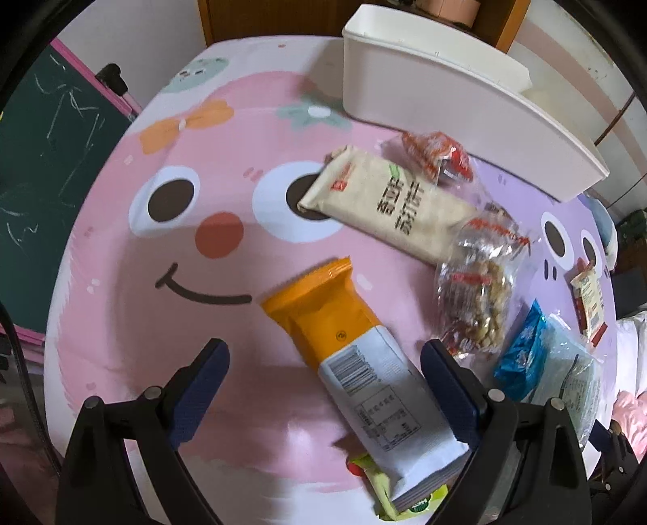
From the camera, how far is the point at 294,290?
12.9cm

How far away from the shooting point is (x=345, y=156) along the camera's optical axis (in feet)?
0.52

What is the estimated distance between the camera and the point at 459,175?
0.14 m

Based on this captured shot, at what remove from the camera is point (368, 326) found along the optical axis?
10.8cm

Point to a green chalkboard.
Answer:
(44, 173)

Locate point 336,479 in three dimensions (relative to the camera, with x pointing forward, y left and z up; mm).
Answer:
(106, -8, -118)

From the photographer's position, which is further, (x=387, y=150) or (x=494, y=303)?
(x=387, y=150)

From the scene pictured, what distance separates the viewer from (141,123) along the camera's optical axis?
0.637ft

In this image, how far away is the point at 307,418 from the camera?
0.387 ft

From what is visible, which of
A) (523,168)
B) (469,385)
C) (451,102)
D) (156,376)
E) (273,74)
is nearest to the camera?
(469,385)

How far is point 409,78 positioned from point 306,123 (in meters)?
0.10

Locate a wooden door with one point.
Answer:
(259, 15)

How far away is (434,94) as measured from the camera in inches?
5.51

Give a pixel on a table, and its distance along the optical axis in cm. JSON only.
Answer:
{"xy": [121, 282], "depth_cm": 13.5}

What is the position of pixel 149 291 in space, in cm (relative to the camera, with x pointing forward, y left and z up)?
(13.5, 11.3, -1.2)

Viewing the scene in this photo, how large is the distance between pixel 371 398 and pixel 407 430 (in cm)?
2.2

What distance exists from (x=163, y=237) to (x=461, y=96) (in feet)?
0.81

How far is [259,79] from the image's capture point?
0.22m

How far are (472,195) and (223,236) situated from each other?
0.634 ft

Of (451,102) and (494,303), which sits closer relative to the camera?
(494,303)
